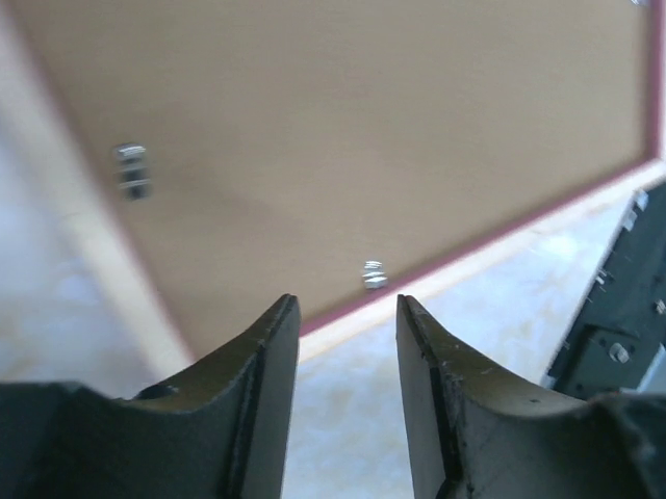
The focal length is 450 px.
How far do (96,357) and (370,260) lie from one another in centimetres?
14.3

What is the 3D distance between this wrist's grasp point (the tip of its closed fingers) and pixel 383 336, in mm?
128

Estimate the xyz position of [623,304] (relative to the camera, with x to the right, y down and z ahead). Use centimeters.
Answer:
(22.9, 4.3, 34.4)

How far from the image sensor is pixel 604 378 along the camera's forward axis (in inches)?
13.79

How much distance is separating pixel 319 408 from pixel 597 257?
0.224 metres

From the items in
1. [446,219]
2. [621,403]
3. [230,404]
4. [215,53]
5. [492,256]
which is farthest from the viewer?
[492,256]

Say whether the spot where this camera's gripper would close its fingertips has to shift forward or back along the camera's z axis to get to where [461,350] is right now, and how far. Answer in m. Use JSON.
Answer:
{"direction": "back", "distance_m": 0.051}

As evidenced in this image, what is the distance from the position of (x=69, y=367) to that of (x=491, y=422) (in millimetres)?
213

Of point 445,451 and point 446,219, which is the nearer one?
point 445,451

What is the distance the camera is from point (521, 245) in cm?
28.6

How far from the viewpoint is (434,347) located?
0.099 metres

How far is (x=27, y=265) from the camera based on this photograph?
7.45 inches

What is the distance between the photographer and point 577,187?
0.288m

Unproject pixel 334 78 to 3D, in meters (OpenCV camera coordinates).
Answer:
(0.001, -0.080, 0.209)

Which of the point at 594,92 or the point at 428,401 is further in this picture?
the point at 594,92

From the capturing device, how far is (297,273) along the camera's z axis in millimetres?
235

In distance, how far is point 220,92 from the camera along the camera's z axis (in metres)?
0.193

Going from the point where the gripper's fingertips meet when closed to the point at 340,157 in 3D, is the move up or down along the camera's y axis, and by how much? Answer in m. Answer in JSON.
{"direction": "up", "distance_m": 0.065}

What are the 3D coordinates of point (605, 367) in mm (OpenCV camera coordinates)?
(216, 94, 348)

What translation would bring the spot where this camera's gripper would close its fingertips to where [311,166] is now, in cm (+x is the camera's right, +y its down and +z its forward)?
(-1.5, -5.9, 7.0)

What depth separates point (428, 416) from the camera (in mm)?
90

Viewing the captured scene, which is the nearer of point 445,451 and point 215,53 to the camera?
point 445,451

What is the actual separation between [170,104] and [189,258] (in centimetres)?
6.9

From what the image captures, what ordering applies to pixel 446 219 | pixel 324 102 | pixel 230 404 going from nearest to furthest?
1. pixel 230 404
2. pixel 324 102
3. pixel 446 219

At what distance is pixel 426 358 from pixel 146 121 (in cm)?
15.4

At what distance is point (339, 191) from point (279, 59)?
68 mm

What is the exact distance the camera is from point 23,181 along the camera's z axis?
0.587ft
